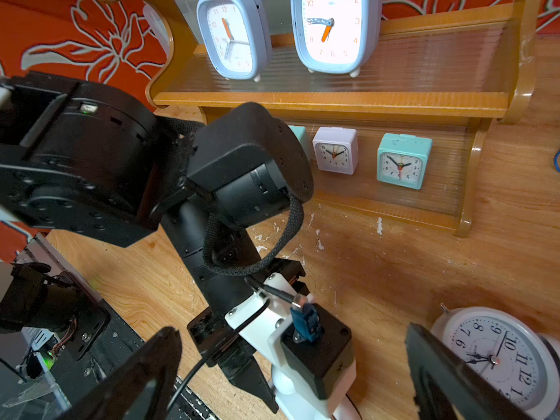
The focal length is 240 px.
How far away from the viewer does the spot at pixel (x=552, y=390) sit?
Options: 13.3 inches | 3.8 inches | 25.0 inches | 7.1 inches
Answer:
7.1 inches
distance from the spot at pixel (x=114, y=180) to the spot at pixel (x=118, y=134)?
Options: 0.6 inches | 0.3 inches | 1.1 inches
Answer:
1.1 inches
What's the distance to the spot at pixel (x=118, y=134) from the camera position?
Options: 30.6 inches | 17.1 inches | 9.5 inches | 5.3 inches
Answer:
5.3 inches
What's the range from the camera to the spot at pixel (x=371, y=378)?
Options: 10.3 inches | 14.6 inches
Answer:
10.3 inches
Work out whether the spot at pixel (x=387, y=278) or the spot at pixel (x=427, y=106) is the more distant one.
Options: the spot at pixel (x=387, y=278) | the spot at pixel (x=427, y=106)
Answer:
the spot at pixel (x=387, y=278)
Which lies at the greater depth: the spot at pixel (x=114, y=180) or the spot at pixel (x=177, y=288)?
Options: the spot at pixel (x=114, y=180) | the spot at pixel (x=177, y=288)
Answer:
the spot at pixel (x=177, y=288)
Distance from the spot at pixel (x=427, y=106) to the spot at pixel (x=387, y=278)?
Options: 7.7 inches | 12.9 inches | 4.6 inches
Answer:
7.7 inches
